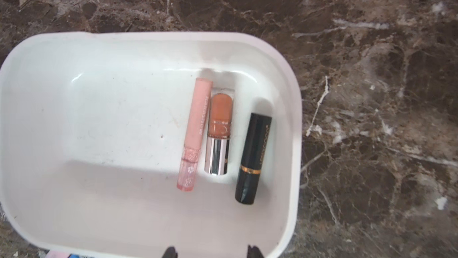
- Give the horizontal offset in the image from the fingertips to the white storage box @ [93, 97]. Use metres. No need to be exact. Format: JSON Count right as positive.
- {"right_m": -0.13}
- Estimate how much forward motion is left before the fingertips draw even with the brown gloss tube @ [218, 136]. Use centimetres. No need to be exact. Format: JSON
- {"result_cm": 11}
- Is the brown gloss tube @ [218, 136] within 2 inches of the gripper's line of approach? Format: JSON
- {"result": true}
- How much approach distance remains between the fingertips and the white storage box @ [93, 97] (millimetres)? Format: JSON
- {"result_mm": 159}
